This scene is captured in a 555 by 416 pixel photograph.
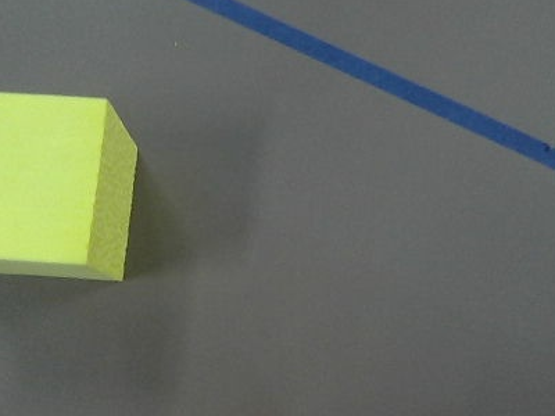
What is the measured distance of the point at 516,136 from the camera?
29.0cm

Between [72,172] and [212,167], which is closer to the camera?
[72,172]

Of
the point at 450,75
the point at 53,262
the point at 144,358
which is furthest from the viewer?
the point at 450,75

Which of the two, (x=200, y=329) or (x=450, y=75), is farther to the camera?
(x=450, y=75)

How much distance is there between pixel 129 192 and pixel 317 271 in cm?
8.7

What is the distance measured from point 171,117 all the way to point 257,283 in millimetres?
84

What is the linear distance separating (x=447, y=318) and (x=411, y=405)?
39mm

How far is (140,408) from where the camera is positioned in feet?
0.862

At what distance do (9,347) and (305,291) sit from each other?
126 mm

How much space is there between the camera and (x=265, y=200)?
0.281 metres

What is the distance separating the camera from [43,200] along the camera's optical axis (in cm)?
21.7

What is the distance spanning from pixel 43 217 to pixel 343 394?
0.454 feet

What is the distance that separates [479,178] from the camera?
0.938 feet

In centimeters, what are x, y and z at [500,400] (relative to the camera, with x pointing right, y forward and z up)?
(9.2, 26.7, -7.9)

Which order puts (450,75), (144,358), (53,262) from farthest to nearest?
(450,75), (144,358), (53,262)

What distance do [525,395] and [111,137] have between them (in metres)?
0.196

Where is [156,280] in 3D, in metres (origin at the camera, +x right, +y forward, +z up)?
(-0.052, 0.273, -0.031)

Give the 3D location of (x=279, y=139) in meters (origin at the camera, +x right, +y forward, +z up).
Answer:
(0.001, 0.287, 0.031)

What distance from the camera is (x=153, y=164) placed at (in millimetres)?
284

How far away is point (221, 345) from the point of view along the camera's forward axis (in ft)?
0.881

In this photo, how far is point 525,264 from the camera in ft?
0.915

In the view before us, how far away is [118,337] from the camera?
0.268 meters

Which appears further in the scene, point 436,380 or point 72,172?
point 436,380
